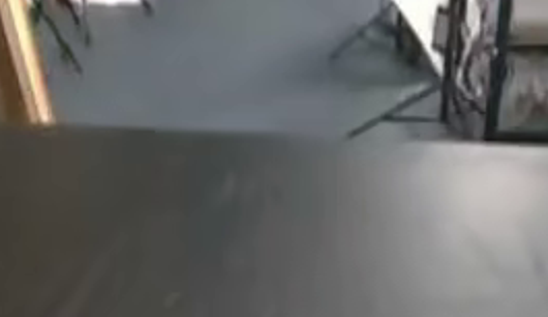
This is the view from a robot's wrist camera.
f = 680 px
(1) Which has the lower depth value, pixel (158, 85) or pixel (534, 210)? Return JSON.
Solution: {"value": "pixel (534, 210)"}
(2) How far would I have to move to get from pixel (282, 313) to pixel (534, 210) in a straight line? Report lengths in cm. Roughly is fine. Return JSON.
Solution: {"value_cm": 20}
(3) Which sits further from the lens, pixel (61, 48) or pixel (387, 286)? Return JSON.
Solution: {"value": "pixel (61, 48)"}
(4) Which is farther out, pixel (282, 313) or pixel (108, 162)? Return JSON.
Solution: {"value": "pixel (108, 162)"}
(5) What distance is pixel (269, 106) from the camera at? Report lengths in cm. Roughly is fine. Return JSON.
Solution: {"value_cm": 284}
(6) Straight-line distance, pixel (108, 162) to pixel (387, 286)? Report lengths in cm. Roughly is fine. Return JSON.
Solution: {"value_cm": 26}
